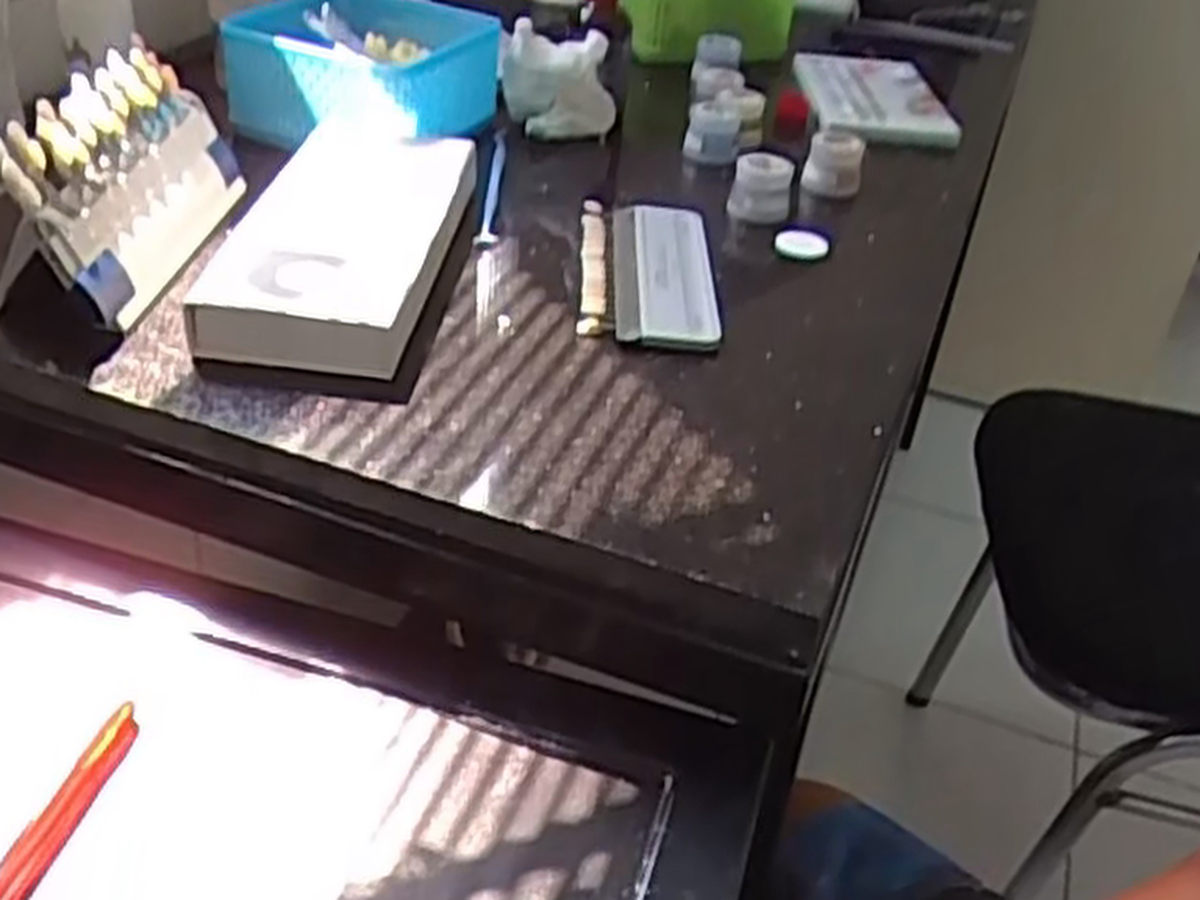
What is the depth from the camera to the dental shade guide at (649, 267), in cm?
61.7
